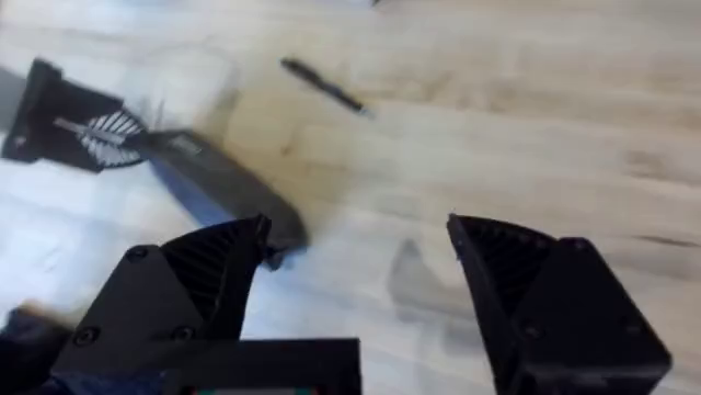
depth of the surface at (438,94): 0.465m.
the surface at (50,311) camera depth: 0.551m.
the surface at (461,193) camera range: 0.437m.
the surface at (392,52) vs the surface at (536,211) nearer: The surface at (536,211).
